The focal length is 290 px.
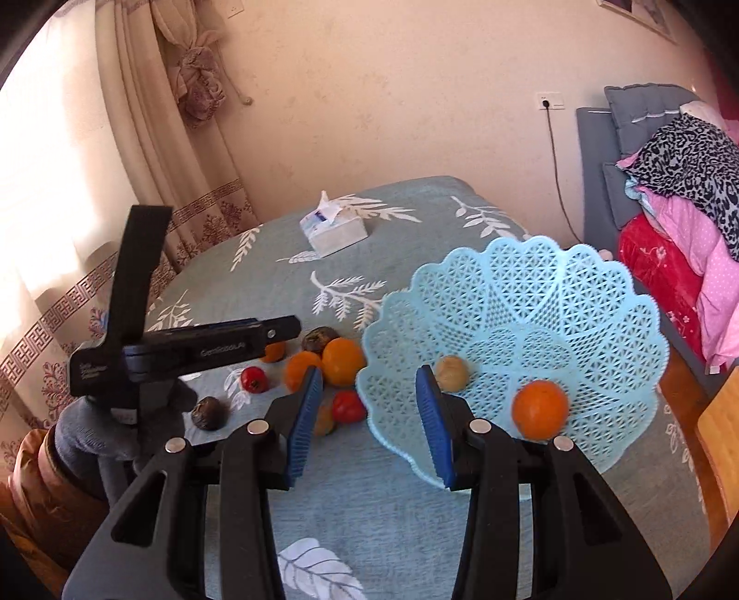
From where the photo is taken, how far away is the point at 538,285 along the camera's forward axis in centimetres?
22.3

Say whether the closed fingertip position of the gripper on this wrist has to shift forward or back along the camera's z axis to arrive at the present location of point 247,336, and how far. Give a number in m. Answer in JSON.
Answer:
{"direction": "forward", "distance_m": 0.022}

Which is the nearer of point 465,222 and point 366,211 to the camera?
point 465,222

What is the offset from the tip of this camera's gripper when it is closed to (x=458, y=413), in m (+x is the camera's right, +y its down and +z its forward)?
(0.030, 0.000, -0.043)

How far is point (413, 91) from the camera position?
94.7cm

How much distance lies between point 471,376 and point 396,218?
36.6cm

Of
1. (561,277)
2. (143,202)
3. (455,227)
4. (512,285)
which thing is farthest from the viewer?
(143,202)

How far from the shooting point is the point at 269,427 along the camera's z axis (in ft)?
0.252

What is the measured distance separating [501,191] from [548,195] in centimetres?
28.3

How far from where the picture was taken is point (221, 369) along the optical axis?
31.6 cm

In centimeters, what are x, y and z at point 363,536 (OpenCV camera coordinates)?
(-0.2, 14.5, 13.3)

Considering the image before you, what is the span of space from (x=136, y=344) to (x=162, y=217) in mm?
74

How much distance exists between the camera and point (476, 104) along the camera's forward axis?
958 mm

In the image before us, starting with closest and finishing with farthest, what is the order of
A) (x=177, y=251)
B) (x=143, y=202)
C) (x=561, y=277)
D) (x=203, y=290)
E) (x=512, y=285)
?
(x=561, y=277)
(x=512, y=285)
(x=203, y=290)
(x=143, y=202)
(x=177, y=251)

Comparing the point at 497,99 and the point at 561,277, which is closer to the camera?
the point at 561,277

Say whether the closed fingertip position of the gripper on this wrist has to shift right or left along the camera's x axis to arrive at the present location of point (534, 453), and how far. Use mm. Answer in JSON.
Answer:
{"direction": "right", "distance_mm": 50}

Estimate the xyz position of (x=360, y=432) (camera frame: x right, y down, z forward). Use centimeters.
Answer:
(-0.4, 9.8, 20.2)

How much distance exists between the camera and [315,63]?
86.9 cm

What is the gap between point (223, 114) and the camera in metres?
0.976

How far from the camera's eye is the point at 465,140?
3.476 feet

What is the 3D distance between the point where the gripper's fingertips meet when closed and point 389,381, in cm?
6.8

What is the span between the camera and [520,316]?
229 millimetres

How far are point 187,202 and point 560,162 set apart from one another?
1657mm

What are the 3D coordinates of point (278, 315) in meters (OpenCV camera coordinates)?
(-0.117, 0.016, 0.371)

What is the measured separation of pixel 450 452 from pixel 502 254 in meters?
0.217

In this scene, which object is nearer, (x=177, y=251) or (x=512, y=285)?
(x=512, y=285)

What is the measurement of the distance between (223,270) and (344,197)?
324 mm
